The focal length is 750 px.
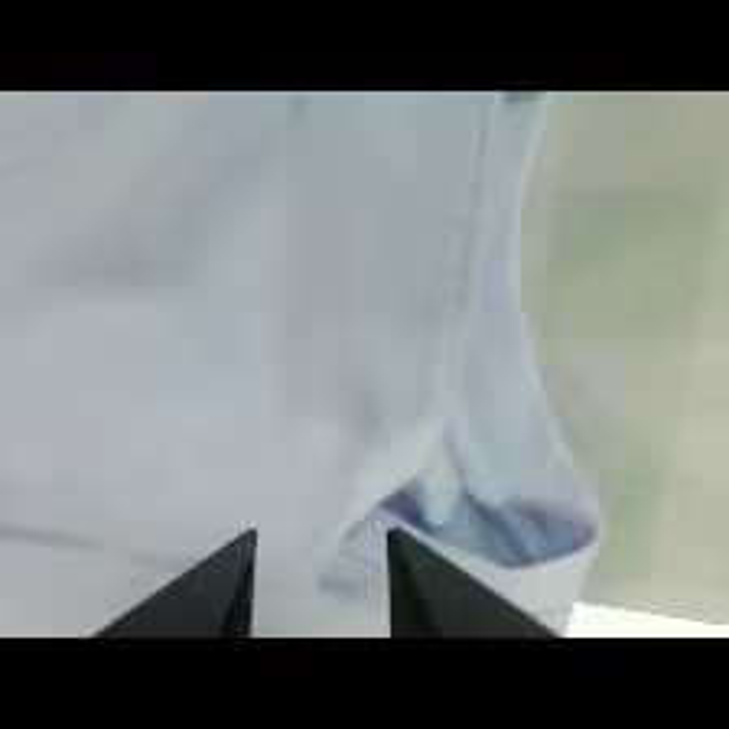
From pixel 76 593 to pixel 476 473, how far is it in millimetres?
157

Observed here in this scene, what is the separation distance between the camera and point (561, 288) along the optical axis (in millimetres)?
194

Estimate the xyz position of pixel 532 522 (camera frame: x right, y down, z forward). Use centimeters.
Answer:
(6.6, 3.6, 23.0)

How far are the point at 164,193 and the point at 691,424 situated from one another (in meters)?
0.159

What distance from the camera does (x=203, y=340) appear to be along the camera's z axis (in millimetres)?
223

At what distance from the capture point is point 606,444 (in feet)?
0.691

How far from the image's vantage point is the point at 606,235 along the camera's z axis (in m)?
0.187

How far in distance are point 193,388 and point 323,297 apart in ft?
0.166

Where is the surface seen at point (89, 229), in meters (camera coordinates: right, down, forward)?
(-0.067, -0.052, 0.220)

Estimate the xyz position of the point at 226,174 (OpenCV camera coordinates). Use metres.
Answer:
(-0.025, -0.064, 0.205)

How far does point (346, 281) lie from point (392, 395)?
0.121 feet

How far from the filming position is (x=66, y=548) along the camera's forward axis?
0.893ft

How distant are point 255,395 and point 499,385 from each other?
7.2 cm

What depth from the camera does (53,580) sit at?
0.281 meters

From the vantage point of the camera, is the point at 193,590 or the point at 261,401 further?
the point at 261,401

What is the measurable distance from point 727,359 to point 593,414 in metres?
0.035

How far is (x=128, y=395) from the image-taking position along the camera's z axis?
0.237 meters

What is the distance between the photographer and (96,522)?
0.264 meters

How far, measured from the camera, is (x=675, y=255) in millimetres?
185

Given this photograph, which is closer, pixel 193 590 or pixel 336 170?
pixel 193 590
